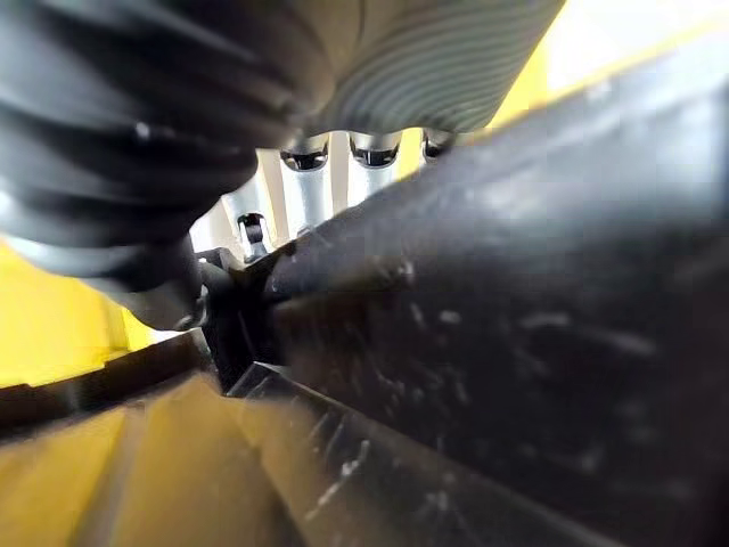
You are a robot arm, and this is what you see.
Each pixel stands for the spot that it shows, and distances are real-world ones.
Prompt: how far apart point (x=19, y=139) and point (x=636, y=498)
Response: 3.4 inches.

Prompt: Find the depth of point (x=19, y=139).
Response: 1.9 inches.

Prompt: From the camera, how far is point (x=482, y=291)?
Response: 2.0 inches.

Prompt: Camera distance of point (x=382, y=95)?
Response: 3.3 inches.

Prompt: In this picture, how far from the camera is point (x=288, y=528)?
Response: 2.2 inches.

Prompt: In three-dimensional space, how far apart are point (x=288, y=528) and point (x=482, y=291)?
Response: 1.8 inches.

Prompt: Estimate the camera's range to point (x=386, y=466).
Response: 2.5 inches.

Prompt: Work out how far point (x=636, y=498) is from the camera's viewpoint.
Response: 1.5 inches.

